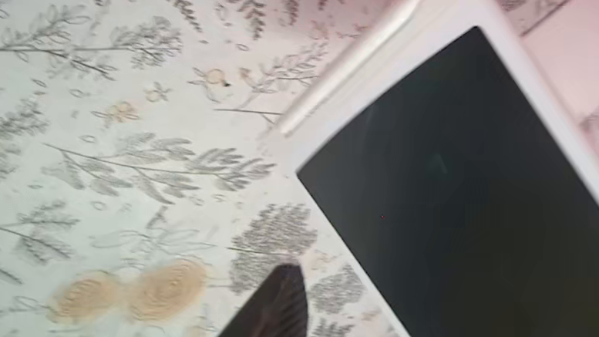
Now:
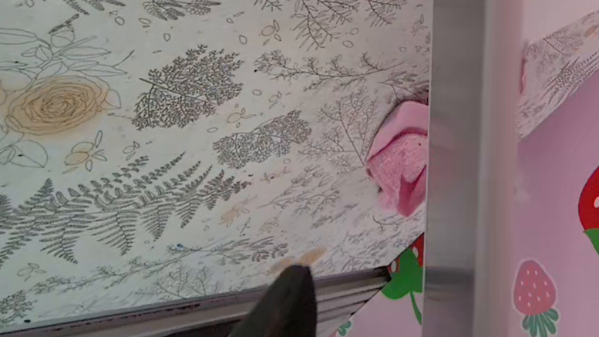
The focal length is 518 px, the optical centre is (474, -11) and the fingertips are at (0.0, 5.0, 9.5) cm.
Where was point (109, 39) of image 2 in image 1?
[194, 220]
